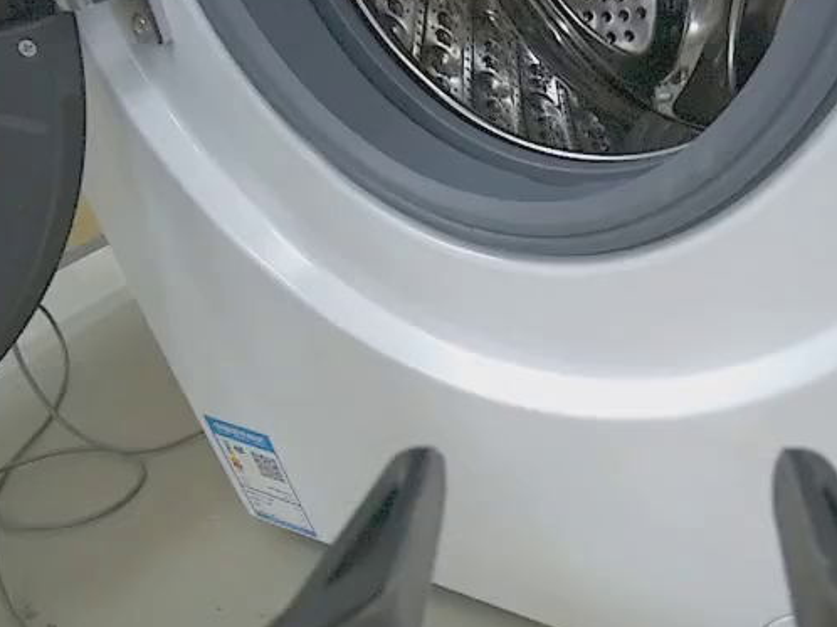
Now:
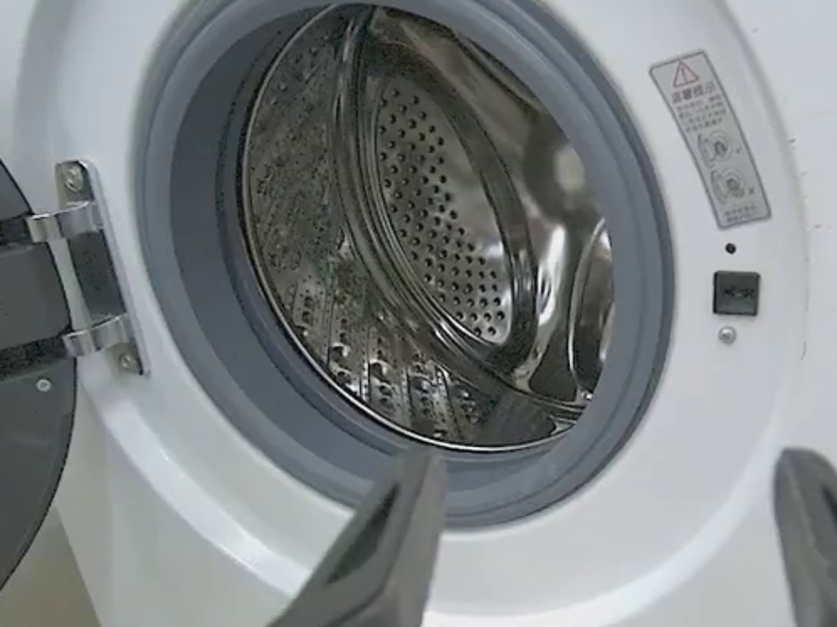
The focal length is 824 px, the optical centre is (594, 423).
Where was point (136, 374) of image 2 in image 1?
[156, 43]
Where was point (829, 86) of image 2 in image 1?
out of view
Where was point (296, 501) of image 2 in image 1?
[365, 219]
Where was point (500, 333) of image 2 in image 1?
[638, 39]
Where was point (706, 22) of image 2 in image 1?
out of view
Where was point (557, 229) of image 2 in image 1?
out of view
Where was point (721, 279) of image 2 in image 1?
out of view
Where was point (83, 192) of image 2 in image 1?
out of view
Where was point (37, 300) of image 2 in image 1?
out of view
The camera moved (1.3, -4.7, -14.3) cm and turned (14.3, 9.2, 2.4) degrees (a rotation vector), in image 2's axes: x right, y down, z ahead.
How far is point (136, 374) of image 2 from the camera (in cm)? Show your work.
In image 1: (156, 43)
Lens distortion: small
With the camera's turn undone = (156, 43) rotated by (-14.3, -9.2, -2.4) degrees = (2, 267)
Disparity in x = 2 - 136 = -134 px
Pixels from centre = 2 - 594 = -592 px
Depth = (focal length * move right - pixels from centre * move ahead) / disparity = (824 * 1.3 - (-592) * (-14.3)) / (-134) = (1071.2 - 8465.6) / (-134) = -7394.4 / (-134) = 55.2 cm
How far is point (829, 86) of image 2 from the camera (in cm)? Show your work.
In image 1: out of view, so can't triangulate
Depth ≈ 33.7 cm
